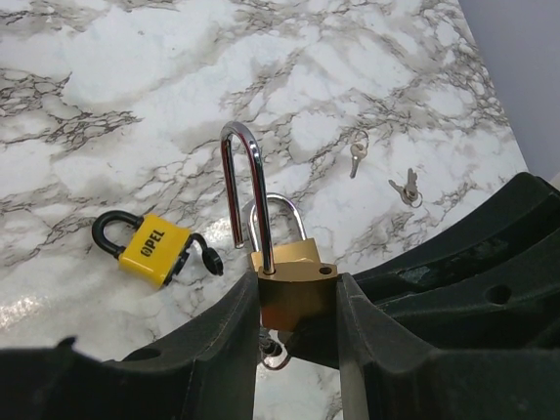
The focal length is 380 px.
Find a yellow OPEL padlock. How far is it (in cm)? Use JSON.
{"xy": [154, 255], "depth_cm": 27.2}
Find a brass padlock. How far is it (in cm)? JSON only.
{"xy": [303, 250], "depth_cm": 35.0}
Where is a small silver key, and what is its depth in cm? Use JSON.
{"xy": [359, 152], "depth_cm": 43.4}
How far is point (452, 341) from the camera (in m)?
0.147
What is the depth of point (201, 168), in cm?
33.3
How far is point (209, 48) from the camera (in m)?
0.361
